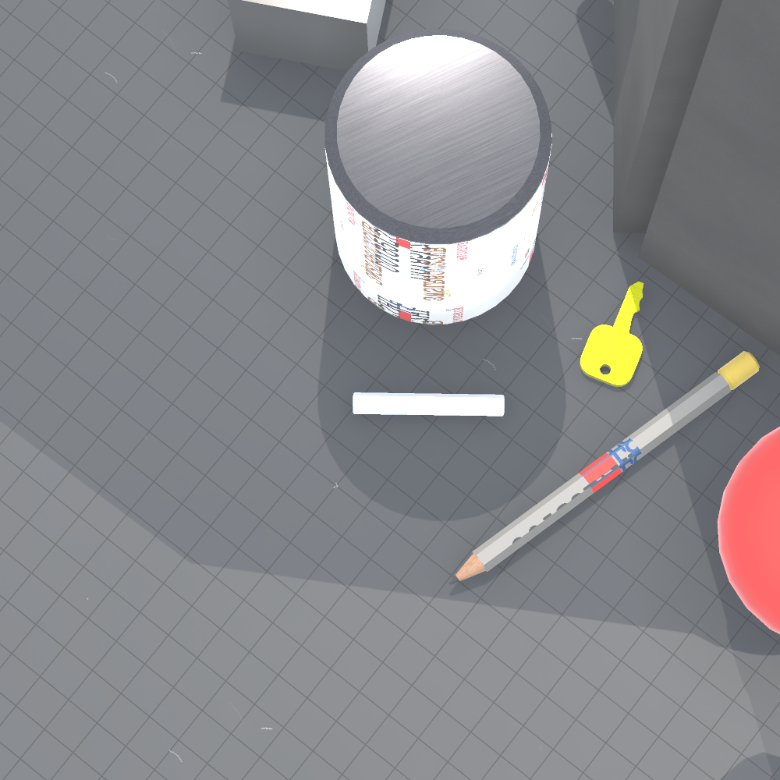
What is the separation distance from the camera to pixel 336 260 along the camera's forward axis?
84.4 centimetres

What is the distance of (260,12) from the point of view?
820mm

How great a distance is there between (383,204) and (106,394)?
6.10 inches

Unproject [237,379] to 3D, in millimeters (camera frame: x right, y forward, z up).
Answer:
(-56, 834, 4)

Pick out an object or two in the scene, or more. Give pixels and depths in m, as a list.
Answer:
- pencil [608,466]: 0.816 m
- key [615,345]: 0.832 m

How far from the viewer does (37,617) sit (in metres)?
0.815

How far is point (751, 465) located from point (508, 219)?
0.121m

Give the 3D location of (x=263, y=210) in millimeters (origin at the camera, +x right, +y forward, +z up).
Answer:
(-47, 848, 67)

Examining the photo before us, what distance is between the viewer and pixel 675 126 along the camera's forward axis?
28.71 inches

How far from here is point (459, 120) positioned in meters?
0.739

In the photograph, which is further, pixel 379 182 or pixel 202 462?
pixel 202 462

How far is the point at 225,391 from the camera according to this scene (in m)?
0.833

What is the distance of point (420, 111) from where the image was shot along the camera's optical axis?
740 mm

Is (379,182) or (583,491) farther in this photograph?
(583,491)

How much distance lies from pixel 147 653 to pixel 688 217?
0.244 meters

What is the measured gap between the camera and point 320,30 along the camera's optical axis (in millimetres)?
826

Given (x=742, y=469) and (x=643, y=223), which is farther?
(x=643, y=223)

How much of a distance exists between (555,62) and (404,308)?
0.118 metres
